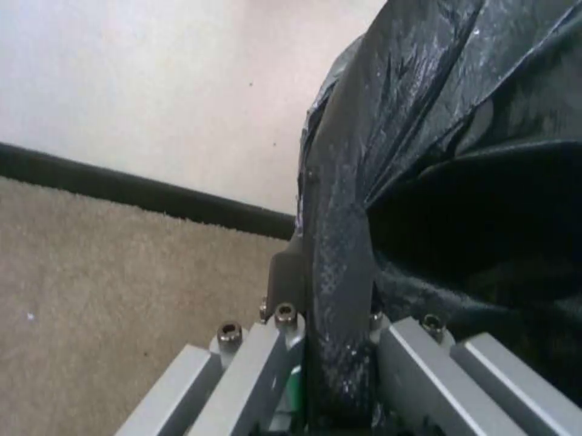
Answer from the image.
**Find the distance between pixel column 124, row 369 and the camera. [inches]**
Roughly 16.1 inches.

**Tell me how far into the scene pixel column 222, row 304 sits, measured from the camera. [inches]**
Roughly 20.1 inches.

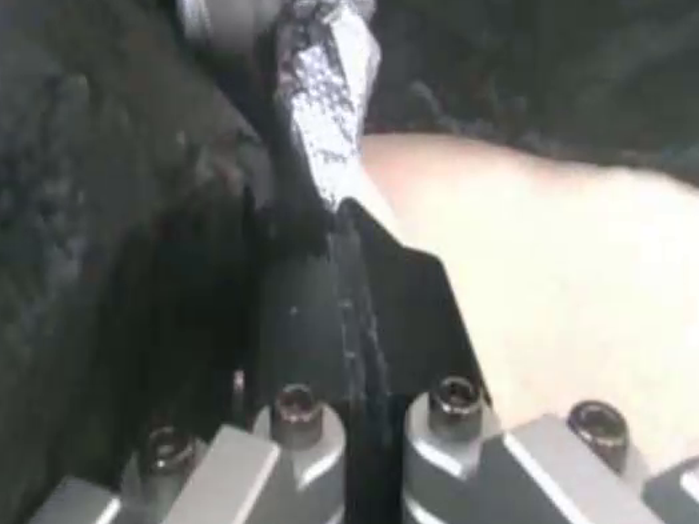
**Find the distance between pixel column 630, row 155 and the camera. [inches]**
Roughly 13.3 inches.

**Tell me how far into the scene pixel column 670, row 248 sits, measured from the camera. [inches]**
Roughly 13.9 inches.

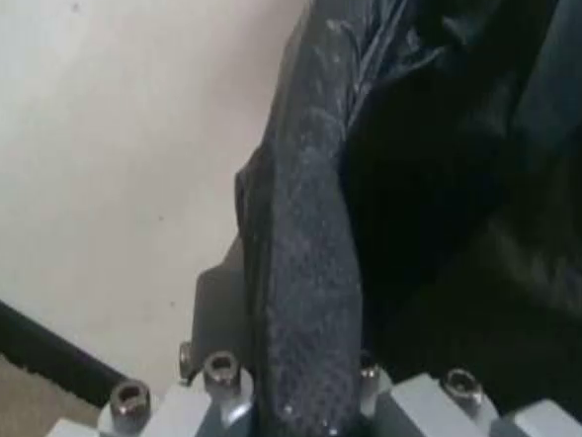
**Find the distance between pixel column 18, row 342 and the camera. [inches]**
Roughly 20.2 inches.

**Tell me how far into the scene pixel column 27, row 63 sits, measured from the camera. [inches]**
Roughly 14.1 inches.

